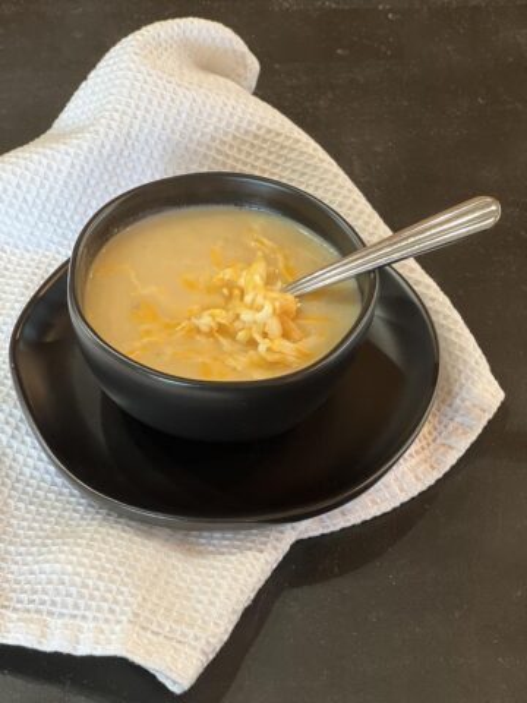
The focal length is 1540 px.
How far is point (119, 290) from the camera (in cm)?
70.9
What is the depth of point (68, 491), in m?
0.690
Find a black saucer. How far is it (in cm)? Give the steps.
Position in the image: (227, 469)
Edge pixels: (34, 431), (423, 419)
Size in the image = √((423 − 34)² + (431 − 419)²) = 389 px
True size ≈ 17.7 cm
Distance = focal length × true size / size in the image = 1540 × 17.7 / 389 = 70.1 cm
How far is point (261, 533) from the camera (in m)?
0.675
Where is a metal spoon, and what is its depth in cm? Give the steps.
Position in the image: (406, 243)
Edge pixels: (287, 292), (498, 205)
Size in the image = √((498 − 287)² + (292 − 205)²) = 228 px
True size ≈ 10.4 cm
Distance = focal length × true size / size in the image = 1540 × 10.4 / 228 = 70.2 cm
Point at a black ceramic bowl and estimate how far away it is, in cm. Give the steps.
Position in the image: (214, 396)
Edge pixels: (193, 173), (234, 440)
Size in the image = √((234 − 193)² + (440 − 173)²) = 270 px
True size ≈ 11.7 cm
Distance = focal length × true size / size in the image = 1540 × 11.7 / 270 = 66.7 cm
